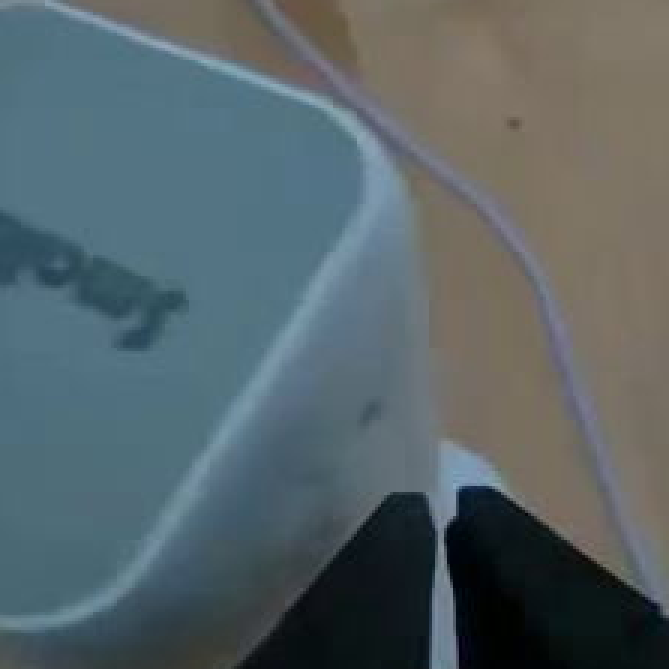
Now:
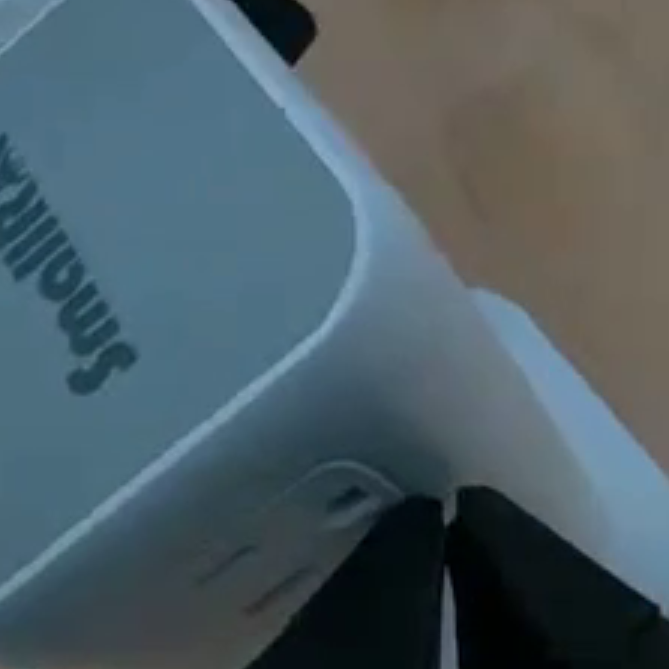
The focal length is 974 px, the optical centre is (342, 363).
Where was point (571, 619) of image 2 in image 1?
on the gripper
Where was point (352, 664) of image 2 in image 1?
on the gripper
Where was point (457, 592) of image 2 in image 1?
on the gripper
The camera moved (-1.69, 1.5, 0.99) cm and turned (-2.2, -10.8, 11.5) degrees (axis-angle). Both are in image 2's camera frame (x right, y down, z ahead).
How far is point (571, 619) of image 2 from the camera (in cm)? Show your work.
In image 1: it moves with the camera, so can't triangulate
Depth by eye ≈ 7.1 cm
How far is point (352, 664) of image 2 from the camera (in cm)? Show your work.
In image 1: it moves with the camera, so can't triangulate
Depth by eye ≈ 6.4 cm
